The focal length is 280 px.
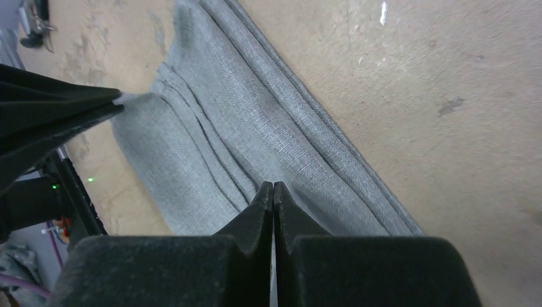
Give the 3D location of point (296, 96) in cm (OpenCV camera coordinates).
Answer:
(1.1, -3.6, 16.0)

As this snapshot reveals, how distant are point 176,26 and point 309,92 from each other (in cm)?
11.5

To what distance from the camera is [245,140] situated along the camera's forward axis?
0.603 ft

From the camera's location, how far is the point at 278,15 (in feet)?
0.528

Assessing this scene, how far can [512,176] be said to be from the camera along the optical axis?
11.3 cm

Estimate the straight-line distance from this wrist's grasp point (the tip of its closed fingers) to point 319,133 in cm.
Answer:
3.9

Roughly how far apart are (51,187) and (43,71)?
0.163 m

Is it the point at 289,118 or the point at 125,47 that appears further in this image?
the point at 125,47

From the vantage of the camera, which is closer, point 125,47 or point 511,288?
point 511,288

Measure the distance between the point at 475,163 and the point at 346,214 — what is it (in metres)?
0.064

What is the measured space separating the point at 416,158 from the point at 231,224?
95 mm

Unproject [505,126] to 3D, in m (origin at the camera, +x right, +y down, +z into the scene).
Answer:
(0.093, -0.013, 0.111)

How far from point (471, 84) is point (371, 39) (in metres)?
0.048

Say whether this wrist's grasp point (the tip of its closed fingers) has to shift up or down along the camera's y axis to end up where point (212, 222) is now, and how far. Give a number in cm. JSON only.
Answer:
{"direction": "down", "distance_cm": 3.4}

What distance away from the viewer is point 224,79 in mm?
183

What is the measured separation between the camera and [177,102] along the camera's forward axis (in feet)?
0.707

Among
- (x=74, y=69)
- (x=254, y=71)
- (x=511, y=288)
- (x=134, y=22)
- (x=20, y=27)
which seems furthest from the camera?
(x=20, y=27)

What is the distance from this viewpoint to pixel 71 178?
382 millimetres

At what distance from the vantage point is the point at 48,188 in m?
0.370

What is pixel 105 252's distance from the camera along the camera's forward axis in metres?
0.033

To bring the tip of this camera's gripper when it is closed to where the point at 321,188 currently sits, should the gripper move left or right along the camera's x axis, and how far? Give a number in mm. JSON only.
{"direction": "right", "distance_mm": 27}

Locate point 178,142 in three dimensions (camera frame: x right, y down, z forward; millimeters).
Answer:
(-78, -12, 221)

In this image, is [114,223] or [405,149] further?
[114,223]

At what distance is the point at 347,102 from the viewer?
14.7 cm

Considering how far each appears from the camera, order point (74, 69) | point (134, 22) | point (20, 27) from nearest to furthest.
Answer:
point (134, 22) → point (74, 69) → point (20, 27)

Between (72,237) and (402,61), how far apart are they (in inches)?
18.45

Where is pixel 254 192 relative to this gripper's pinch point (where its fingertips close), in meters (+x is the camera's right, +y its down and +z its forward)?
(-0.013, 0.008, 0.034)
